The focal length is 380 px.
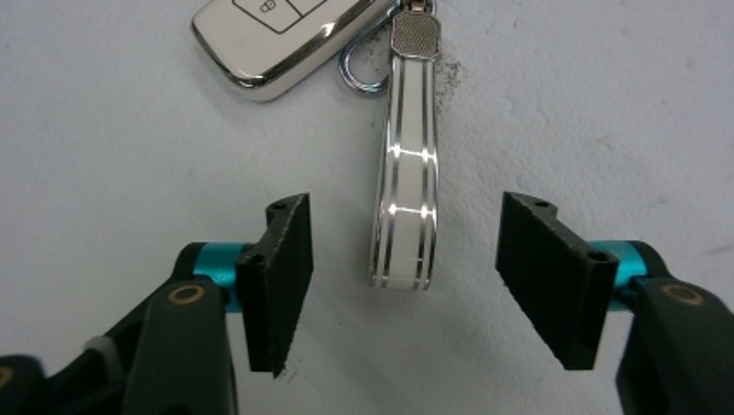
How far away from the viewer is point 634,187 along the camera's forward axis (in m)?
0.13

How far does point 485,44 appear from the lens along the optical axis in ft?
0.45

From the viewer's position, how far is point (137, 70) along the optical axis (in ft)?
0.47

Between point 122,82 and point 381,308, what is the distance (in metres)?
0.13

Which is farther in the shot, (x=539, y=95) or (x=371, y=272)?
(x=539, y=95)

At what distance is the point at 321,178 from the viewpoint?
13.2cm

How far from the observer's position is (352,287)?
0.410 feet

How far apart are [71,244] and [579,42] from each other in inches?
7.71

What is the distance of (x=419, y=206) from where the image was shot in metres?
0.11

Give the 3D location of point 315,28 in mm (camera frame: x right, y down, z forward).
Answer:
(-17, -59, 125)

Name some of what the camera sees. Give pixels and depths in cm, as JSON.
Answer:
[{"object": "key fob", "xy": [286, 35], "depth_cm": 12.5}]

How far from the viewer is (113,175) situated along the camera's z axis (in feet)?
0.45

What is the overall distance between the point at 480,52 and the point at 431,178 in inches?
2.34

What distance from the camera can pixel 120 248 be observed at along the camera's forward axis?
0.430 ft

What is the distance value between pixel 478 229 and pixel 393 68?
0.197ft

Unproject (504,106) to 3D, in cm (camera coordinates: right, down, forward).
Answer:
(4.9, -3.6, 13.3)
